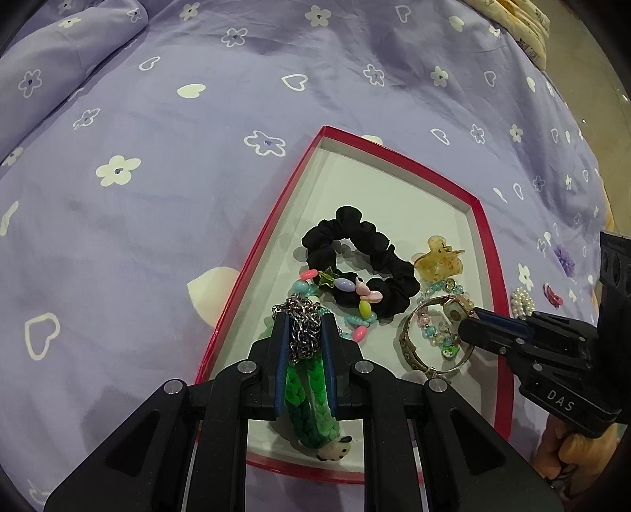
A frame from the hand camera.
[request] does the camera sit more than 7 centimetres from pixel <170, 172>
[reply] Yes.
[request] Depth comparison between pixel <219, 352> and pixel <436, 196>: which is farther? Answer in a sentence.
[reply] The farther one is pixel <436, 196>.
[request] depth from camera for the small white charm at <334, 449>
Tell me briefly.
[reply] Somewhere near 9.6 centimetres.
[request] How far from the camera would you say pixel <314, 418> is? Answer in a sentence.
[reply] I'd estimate 10.6 centimetres.
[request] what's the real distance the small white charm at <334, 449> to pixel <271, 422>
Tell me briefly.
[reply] About 3.7 centimetres, straight-line.
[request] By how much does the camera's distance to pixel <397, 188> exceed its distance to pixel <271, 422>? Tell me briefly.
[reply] About 13.9 centimetres.
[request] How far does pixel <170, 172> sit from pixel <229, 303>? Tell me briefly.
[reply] Around 13.3 centimetres, point to point.
